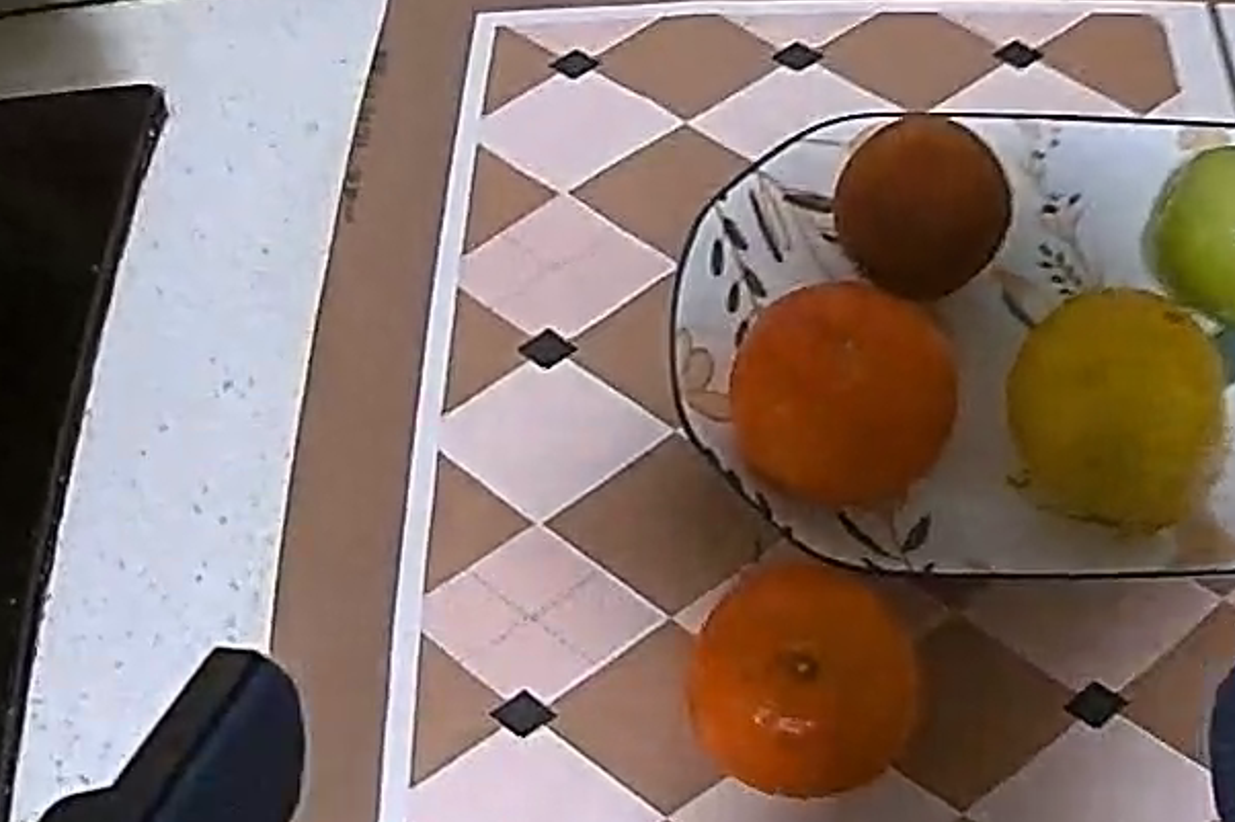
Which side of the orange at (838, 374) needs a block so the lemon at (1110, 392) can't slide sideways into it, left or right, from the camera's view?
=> right
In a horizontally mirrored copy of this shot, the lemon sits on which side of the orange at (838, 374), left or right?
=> left
